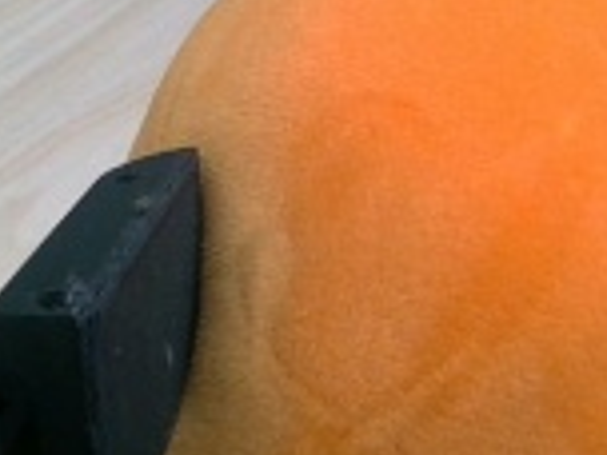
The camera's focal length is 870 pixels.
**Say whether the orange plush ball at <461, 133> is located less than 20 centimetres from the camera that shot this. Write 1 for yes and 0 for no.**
1

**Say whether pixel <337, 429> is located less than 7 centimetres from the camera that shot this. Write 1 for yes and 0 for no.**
0

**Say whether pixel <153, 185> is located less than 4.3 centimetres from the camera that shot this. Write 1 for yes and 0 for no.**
0

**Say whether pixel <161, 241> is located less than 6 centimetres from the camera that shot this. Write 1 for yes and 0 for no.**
0

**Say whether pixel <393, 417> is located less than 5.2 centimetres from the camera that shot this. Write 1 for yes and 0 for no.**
0

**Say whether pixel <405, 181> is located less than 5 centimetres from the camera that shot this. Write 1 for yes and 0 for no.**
0

